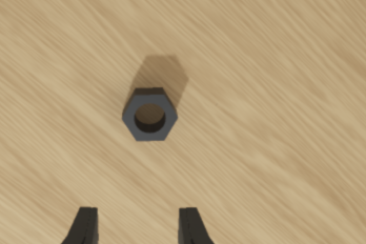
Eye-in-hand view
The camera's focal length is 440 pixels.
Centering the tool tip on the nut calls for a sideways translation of 1.0 cm to the right.
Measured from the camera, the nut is 29.2 cm away.
